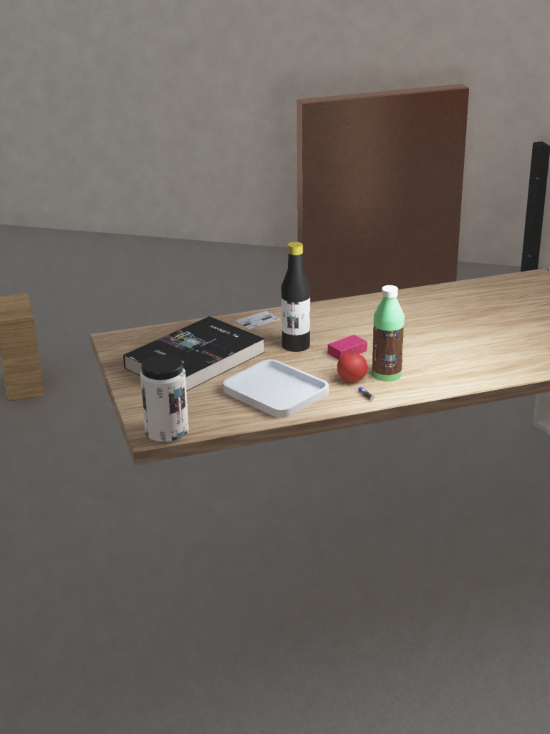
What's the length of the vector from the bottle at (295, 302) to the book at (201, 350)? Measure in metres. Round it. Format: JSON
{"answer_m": 0.2}
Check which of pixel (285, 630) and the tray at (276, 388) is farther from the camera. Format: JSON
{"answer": "pixel (285, 630)"}
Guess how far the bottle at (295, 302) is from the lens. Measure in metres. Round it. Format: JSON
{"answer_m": 2.3}
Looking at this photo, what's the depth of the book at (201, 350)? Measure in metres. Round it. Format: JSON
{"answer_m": 2.3}
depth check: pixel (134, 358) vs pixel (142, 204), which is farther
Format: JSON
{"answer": "pixel (142, 204)"}
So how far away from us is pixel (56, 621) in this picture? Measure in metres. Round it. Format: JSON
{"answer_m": 2.7}
